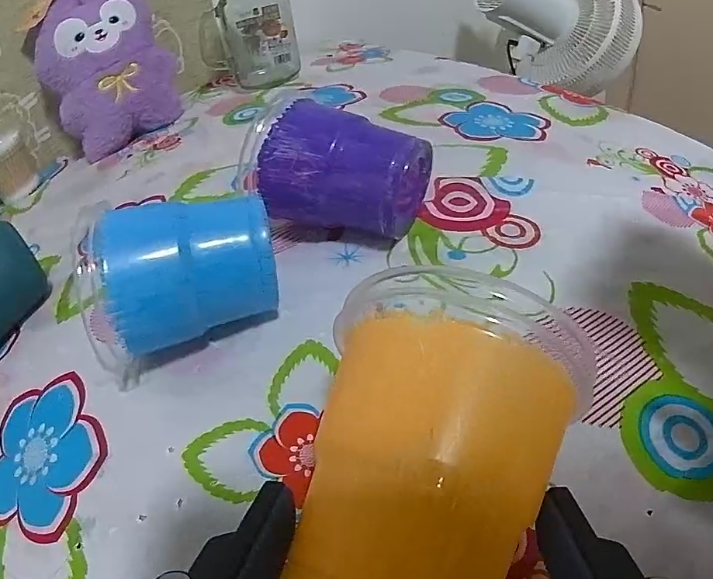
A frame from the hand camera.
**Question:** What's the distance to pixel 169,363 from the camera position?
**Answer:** 8 in

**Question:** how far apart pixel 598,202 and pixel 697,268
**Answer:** 3 in

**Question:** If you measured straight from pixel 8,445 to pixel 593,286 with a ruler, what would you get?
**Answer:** 12 in

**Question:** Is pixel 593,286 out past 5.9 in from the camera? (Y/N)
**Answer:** Y

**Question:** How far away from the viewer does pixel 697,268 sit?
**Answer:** 8 in

